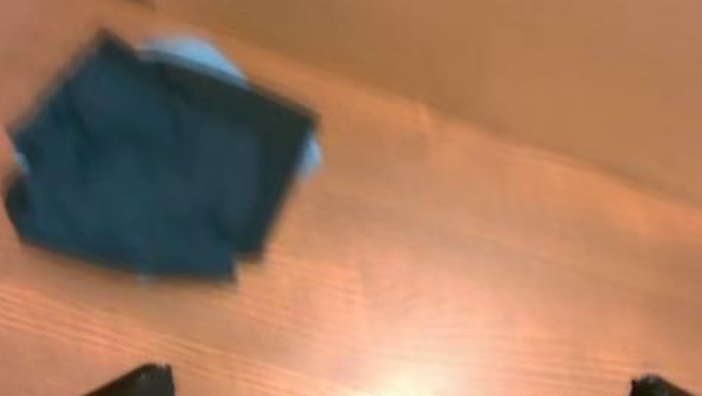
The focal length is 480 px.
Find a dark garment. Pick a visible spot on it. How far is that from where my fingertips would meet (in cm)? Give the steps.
Where the fingertips would meet: pixel (398, 391), depth ≈ 9.5 cm
Dark garment: pixel (159, 150), depth ≈ 45.1 cm
Ahead = object depth − fingertip depth = 45.1 − 9.5 = 35.6 cm
Right of the fingertips ≈ -22.9 cm
Down from the fingertips ≈ -10.0 cm
Distance = √(ahead² + right² + down²) = √(35.6² + (-22.9)² + (-10.0)²) = 43.5 cm
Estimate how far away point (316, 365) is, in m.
0.497
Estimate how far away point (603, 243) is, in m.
0.631
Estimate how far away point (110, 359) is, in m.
0.459
